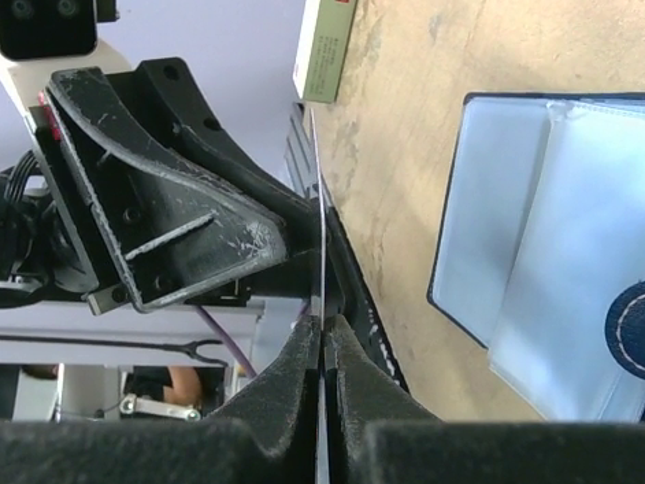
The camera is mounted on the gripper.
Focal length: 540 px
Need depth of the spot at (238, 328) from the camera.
The z-distance from the camera to the spot at (238, 328) is 78.0 centimetres.

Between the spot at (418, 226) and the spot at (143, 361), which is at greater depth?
Of the pair the spot at (418, 226) and the spot at (143, 361), the one farther out is the spot at (143, 361).

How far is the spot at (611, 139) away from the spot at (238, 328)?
From the spot at (611, 139) to the spot at (238, 328) it is 67.6 centimetres.

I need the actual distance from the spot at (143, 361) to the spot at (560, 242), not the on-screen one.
The straight-line distance between the spot at (143, 361) and the spot at (560, 242) is 108.6 centimetres.

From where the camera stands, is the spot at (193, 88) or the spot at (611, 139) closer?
Of the spot at (193, 88) and the spot at (611, 139), the lower depth value goes to the spot at (611, 139).

